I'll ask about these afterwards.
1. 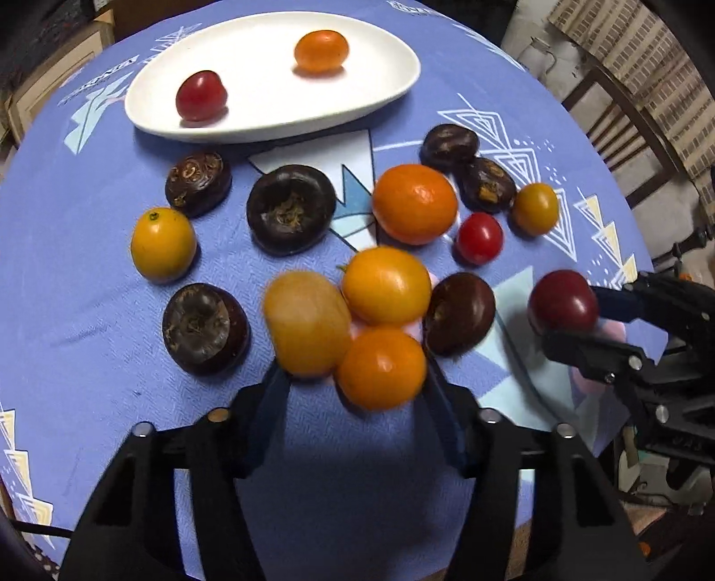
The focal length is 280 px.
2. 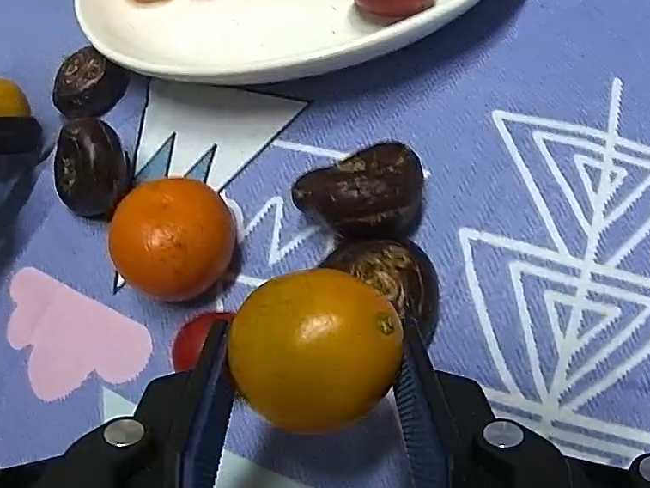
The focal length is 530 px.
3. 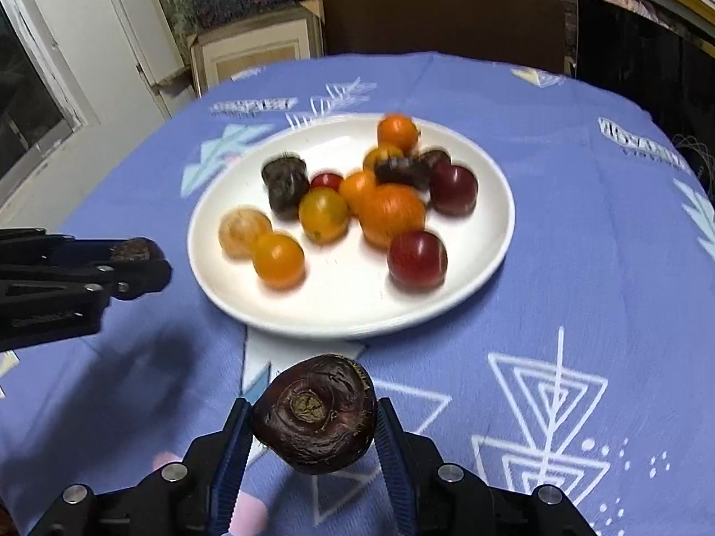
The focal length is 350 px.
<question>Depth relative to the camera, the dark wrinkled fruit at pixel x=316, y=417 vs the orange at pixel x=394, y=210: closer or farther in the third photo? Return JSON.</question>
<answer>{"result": "closer"}</answer>
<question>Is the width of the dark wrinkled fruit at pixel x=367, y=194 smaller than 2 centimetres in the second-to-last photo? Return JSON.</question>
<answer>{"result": false}</answer>
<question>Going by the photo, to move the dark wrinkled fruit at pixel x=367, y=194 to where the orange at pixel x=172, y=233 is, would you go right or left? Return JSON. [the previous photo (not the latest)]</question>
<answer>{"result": "left"}</answer>
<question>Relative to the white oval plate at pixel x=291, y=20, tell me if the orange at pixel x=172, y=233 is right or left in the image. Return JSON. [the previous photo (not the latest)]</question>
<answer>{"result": "left"}</answer>
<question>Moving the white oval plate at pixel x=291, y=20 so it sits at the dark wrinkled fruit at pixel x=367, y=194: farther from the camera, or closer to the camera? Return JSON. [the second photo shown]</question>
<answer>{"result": "closer"}</answer>
